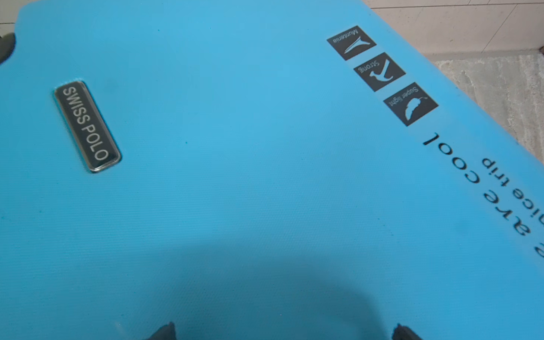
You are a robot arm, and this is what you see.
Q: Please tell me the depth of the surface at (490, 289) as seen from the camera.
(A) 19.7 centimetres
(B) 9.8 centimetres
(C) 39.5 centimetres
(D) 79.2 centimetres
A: B
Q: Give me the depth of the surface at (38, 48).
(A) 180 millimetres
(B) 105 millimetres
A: A
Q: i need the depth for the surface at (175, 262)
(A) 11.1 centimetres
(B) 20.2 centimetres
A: A
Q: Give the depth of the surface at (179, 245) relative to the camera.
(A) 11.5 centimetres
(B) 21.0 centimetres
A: A
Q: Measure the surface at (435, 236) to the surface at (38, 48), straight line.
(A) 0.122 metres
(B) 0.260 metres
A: B
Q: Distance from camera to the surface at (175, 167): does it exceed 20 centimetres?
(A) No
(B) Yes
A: A
